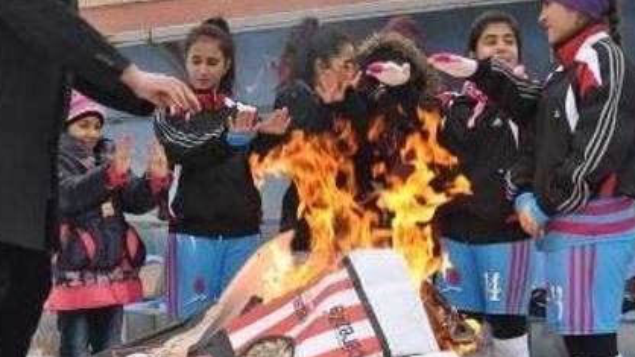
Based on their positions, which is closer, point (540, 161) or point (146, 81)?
point (146, 81)

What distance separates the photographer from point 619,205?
3441mm

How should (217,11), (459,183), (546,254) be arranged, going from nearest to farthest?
(546,254) → (459,183) → (217,11)

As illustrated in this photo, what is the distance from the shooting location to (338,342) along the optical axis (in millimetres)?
3105

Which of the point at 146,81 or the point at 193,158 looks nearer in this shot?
the point at 146,81

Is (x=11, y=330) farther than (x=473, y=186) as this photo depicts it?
No

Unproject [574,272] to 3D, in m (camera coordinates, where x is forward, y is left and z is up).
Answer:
(3.39, -0.94, -0.35)

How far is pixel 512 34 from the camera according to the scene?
175 inches

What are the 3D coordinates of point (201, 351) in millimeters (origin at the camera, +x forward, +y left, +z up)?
(3195, 412, -614)

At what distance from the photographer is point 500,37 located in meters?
4.41

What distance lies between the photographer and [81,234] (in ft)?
14.0

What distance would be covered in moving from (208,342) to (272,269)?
42 cm

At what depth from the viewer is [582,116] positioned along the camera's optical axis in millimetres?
3352

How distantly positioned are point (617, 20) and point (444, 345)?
1.48 metres

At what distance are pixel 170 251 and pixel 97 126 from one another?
76 centimetres

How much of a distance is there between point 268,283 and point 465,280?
1201 mm

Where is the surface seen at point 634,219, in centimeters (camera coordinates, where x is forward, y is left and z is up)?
(346, -118, -15)

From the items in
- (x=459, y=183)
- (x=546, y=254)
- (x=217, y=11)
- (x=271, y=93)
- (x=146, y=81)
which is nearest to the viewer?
(x=146, y=81)

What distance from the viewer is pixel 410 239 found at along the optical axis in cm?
380

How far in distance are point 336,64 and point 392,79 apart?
1.23 feet

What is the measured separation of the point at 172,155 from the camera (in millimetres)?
4106

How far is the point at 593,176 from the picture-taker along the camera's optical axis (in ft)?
10.9

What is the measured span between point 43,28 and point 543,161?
1931 millimetres
